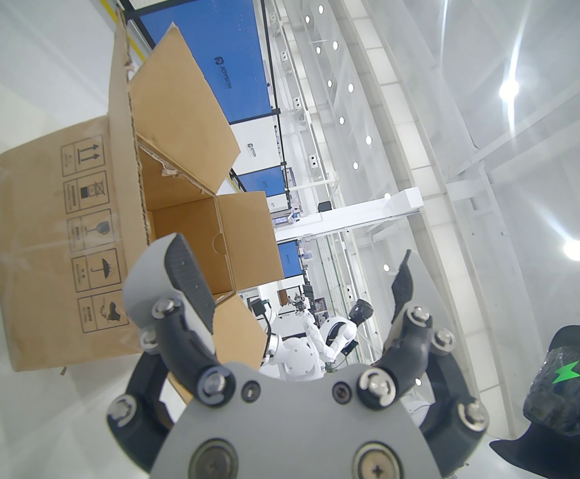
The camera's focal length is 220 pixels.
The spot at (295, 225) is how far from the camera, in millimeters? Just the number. 6221
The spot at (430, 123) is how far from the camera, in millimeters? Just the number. 4507
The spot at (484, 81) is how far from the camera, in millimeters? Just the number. 3260
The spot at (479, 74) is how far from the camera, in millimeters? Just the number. 3284
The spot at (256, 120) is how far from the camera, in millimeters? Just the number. 2913
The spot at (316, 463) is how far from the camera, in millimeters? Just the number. 47
